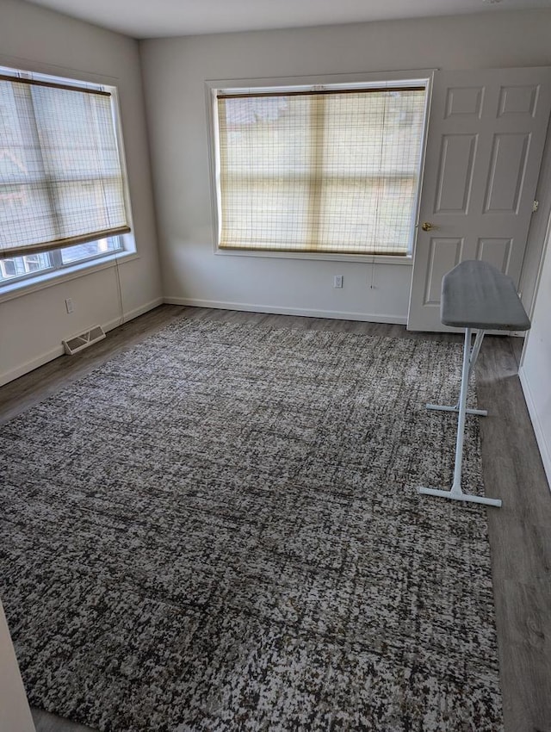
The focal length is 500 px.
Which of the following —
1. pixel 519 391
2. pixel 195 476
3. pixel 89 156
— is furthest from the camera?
pixel 89 156

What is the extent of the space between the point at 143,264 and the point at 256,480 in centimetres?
317

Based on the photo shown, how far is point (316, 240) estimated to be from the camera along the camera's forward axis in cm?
462

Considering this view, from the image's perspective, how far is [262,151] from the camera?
448 centimetres

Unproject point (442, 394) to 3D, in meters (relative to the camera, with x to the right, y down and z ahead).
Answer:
(1.10, 0.19, 3.28)

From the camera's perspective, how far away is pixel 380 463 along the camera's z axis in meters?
2.58

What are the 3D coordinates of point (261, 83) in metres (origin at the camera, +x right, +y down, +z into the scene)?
(-0.12, -2.41, 4.26)

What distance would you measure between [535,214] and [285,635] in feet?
12.0

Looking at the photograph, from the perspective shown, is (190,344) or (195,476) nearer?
(195,476)

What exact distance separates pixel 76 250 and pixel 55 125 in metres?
0.96

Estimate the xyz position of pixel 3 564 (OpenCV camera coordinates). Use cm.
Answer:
(-106, 77, 194)

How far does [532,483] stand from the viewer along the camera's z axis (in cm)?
242

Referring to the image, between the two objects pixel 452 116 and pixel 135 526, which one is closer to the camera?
pixel 135 526

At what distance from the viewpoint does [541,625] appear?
1.68 metres

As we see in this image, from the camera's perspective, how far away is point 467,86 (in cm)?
368

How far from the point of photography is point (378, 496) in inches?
91.6

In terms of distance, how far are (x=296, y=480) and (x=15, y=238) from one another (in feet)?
8.38

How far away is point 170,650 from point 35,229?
3063 mm

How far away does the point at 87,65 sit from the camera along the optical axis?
3881 millimetres

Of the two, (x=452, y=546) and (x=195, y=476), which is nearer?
(x=452, y=546)

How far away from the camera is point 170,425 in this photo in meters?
2.94

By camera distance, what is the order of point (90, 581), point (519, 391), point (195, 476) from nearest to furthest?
point (90, 581), point (195, 476), point (519, 391)

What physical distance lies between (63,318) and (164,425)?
1.65 meters
